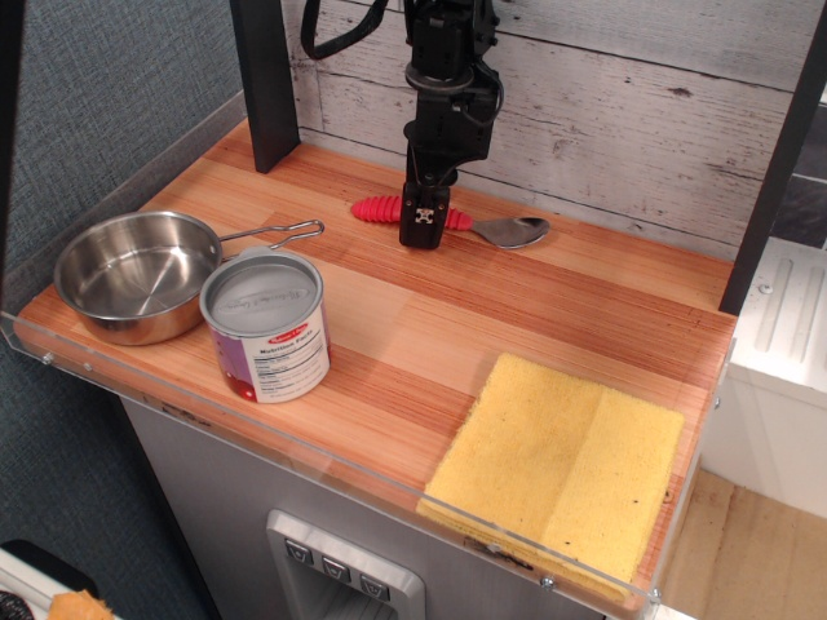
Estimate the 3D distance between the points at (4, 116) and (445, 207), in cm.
33.1
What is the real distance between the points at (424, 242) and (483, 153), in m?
0.070
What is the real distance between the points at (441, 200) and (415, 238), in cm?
4.2
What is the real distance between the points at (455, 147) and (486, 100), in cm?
3.7
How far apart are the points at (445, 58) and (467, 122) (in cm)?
4.1
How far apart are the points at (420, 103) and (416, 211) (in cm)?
6.4
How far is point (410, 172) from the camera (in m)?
0.544
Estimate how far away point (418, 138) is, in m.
0.476
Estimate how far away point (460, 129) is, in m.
0.470
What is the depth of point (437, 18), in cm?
43.0
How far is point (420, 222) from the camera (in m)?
0.499
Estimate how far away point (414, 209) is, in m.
0.480
